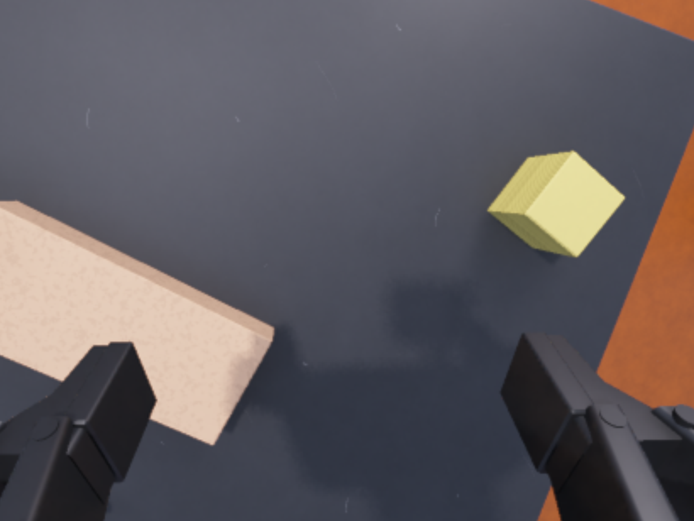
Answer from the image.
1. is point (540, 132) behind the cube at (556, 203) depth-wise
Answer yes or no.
yes
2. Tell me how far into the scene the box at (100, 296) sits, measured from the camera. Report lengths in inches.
7.1 in
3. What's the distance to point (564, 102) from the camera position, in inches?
8.6 in
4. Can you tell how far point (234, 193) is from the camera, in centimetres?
20.1 cm
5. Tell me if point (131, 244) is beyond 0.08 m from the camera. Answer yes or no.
yes
